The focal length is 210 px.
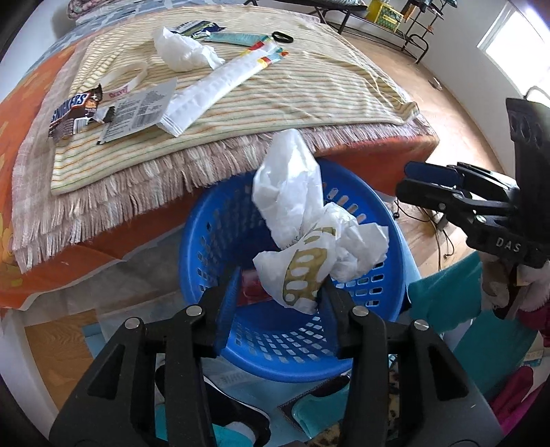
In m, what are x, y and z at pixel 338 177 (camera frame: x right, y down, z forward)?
(0.080, -0.051, 0.261)

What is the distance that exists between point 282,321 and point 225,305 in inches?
12.95

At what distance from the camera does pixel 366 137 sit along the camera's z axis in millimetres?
221

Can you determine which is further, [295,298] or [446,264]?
[446,264]

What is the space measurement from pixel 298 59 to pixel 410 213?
1.951ft

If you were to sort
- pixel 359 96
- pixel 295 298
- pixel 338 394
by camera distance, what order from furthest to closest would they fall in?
pixel 338 394, pixel 359 96, pixel 295 298

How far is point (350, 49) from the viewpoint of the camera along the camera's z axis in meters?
0.35

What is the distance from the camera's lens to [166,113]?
14.3 cm

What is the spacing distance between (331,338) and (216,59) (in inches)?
10.68

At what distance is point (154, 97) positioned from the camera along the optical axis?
0.14 meters

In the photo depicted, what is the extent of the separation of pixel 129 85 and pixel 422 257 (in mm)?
798

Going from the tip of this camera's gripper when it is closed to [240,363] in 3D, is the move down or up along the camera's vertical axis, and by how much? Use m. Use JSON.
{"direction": "down", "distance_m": 0.091}

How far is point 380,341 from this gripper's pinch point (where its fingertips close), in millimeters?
82

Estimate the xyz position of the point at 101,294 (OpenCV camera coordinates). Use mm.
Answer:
(-383, 170, 325)

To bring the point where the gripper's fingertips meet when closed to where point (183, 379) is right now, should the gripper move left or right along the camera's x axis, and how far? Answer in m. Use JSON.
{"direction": "left", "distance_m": 0.026}

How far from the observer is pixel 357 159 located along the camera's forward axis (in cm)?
25.8

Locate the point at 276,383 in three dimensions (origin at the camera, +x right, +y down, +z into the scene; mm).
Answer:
(2, 348, 344)

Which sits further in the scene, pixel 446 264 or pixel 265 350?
pixel 446 264

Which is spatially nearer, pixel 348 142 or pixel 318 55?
pixel 348 142

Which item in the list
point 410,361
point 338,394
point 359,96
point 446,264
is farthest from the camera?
point 446,264

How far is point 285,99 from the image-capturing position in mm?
201

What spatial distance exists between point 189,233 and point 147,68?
0.21 meters

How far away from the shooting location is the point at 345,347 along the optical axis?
0.06 metres

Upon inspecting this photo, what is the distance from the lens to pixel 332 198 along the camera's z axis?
0.29 metres

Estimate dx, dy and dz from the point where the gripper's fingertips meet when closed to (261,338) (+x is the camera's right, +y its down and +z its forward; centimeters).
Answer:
(-2.1, 15.2, 15.8)

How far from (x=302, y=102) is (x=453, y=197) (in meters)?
0.17

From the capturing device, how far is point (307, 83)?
8.89 inches
